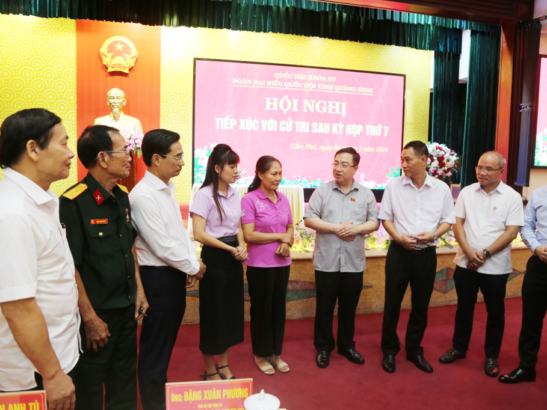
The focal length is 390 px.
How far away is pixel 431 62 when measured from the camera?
7.52 m

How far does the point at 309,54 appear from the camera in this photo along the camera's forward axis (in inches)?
267

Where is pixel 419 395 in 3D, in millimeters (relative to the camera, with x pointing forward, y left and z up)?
(2297, -863, -1131)

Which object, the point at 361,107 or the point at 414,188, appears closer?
the point at 414,188

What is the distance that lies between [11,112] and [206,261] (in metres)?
5.18

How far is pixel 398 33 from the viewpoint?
694cm

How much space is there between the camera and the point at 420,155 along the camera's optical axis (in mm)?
2633

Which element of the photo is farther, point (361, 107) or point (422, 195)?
point (361, 107)

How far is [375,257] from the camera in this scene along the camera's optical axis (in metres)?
3.59

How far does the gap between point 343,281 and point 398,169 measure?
5.07 metres

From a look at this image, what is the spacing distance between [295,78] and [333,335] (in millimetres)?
4887

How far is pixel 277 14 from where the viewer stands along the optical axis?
20.6ft

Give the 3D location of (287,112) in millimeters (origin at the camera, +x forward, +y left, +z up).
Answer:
(6774, -253, 1617)

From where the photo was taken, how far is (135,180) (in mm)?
5065

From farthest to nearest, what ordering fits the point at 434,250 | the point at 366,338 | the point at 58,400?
the point at 366,338 → the point at 434,250 → the point at 58,400

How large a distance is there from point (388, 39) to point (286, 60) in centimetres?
187

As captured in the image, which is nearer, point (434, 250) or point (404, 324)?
point (434, 250)

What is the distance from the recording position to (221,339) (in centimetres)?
230

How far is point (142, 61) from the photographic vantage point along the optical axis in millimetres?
6158

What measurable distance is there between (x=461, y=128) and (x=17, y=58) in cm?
794

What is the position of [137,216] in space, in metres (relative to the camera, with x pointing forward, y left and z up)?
(1.77, 0.61, -0.05)

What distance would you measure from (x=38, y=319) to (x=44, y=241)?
8.1 inches

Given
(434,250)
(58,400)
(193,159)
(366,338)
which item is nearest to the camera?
(58,400)
